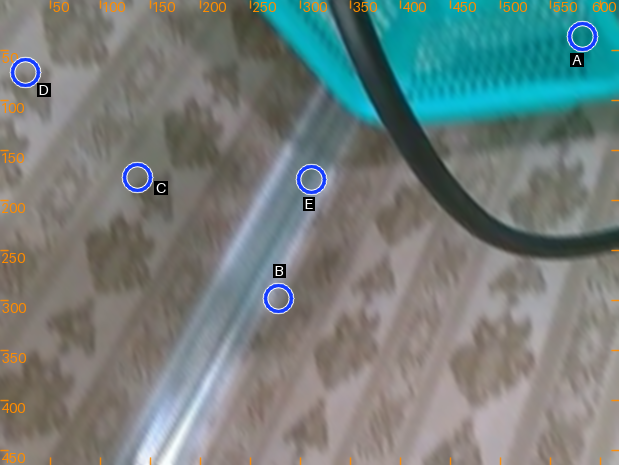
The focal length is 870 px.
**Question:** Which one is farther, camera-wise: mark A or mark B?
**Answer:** mark B

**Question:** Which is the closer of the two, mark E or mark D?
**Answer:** mark D

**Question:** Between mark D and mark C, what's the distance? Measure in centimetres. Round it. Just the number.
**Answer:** 13

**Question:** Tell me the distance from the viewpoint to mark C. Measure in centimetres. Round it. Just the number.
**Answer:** 76

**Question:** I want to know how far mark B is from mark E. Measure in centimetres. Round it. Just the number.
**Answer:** 13

